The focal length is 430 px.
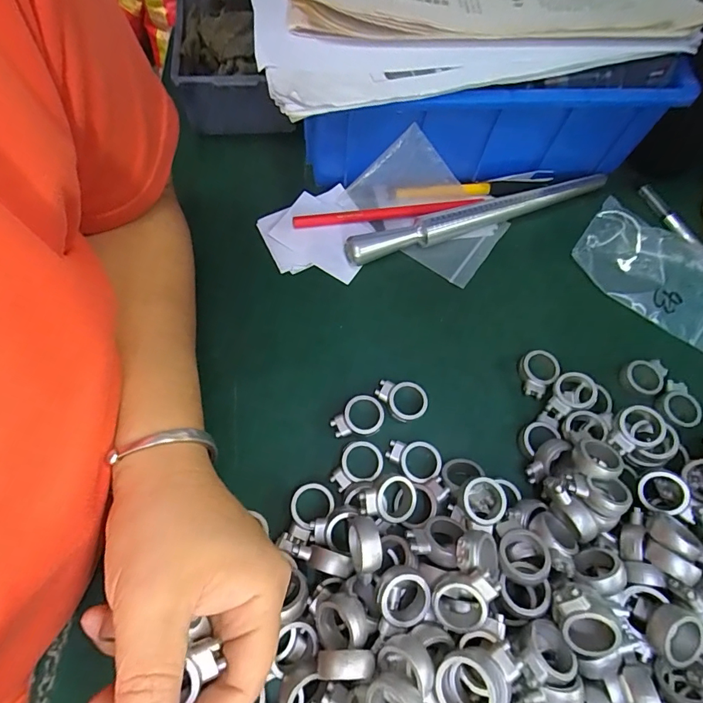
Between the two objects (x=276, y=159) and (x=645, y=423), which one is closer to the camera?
(x=645, y=423)

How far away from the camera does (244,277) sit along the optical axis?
320 mm

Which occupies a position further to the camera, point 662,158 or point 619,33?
point 662,158

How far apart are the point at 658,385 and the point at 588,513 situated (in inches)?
4.70

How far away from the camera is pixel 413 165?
333 mm

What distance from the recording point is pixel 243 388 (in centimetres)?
28.4

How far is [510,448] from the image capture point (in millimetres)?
280

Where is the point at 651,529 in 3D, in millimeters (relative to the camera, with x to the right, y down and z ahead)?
(165, 98, 236)

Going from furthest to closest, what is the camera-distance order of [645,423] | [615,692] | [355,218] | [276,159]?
1. [276,159]
2. [355,218]
3. [645,423]
4. [615,692]

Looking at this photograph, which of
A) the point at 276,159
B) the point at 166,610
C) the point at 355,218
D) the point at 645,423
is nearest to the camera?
the point at 166,610

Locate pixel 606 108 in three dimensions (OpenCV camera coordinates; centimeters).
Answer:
(18.2, -17.4, 30.6)

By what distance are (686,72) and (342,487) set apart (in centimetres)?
36.7

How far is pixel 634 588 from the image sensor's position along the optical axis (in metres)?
0.224

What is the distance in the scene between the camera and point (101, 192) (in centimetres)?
20.3

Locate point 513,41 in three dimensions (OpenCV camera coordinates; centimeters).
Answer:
(11.1, -21.3, 29.4)

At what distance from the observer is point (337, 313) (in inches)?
12.37

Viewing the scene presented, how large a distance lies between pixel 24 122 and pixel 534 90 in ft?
0.985

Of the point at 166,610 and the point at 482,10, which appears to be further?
the point at 482,10

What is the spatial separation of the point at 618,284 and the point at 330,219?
0.228 metres

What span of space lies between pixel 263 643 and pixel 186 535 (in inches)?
1.99

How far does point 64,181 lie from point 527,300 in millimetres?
295

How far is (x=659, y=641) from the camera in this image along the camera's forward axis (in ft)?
0.675

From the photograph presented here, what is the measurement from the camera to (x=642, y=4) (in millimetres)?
307
